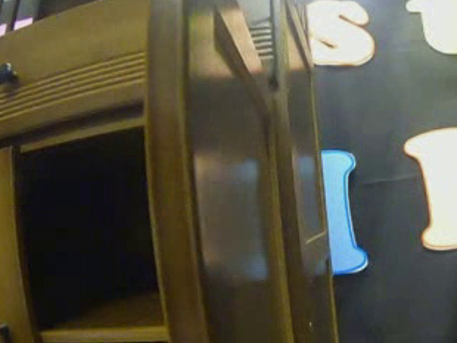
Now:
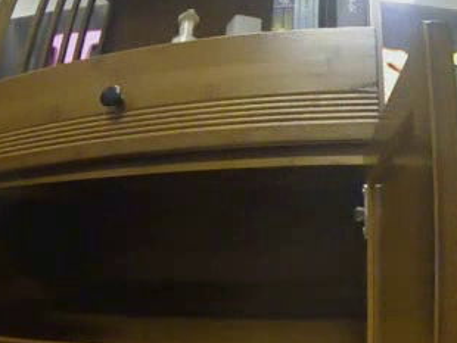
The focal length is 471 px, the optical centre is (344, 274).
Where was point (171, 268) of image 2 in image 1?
[115, 245]
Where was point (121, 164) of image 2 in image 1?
[19, 140]
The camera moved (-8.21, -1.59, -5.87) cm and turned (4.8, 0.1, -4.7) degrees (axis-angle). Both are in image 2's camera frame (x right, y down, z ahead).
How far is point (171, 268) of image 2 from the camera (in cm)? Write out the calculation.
In image 1: (115, 245)
Lens distortion: too large to triangulate
Depth ≈ 81.3 cm
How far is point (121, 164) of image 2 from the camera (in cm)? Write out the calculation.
In image 1: (19, 140)
Lens distortion: too large to triangulate
Depth ≈ 45.3 cm
